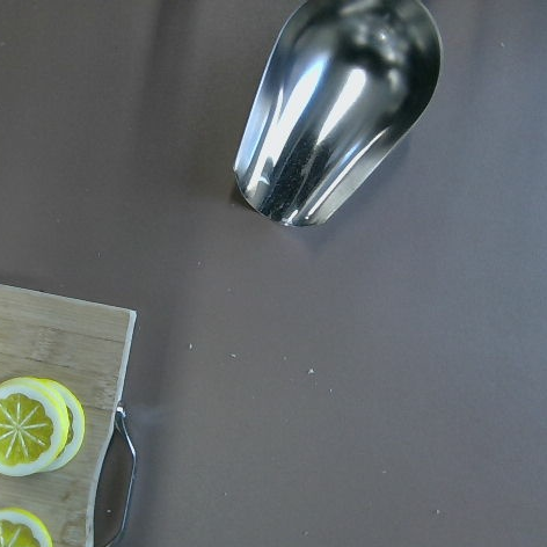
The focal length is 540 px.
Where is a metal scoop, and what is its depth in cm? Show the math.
Pixel: (349, 80)
Opposite edges: (263, 76), (404, 134)
Apparent size = √((404 - 263)² + (134 - 76)²) = 152 px
Real size ≈ 9.1 cm
Distance from the camera = focal length × real size / apparent size = 540 × 9.1 / 152 = 32.3 cm
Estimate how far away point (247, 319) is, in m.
0.350
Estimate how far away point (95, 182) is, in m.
0.357
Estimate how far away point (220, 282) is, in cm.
35.2
